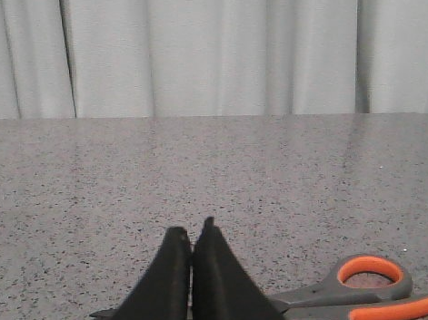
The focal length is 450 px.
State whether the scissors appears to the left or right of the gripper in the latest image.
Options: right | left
right
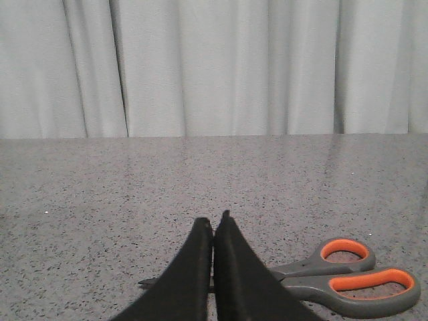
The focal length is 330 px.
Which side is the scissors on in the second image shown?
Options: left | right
right
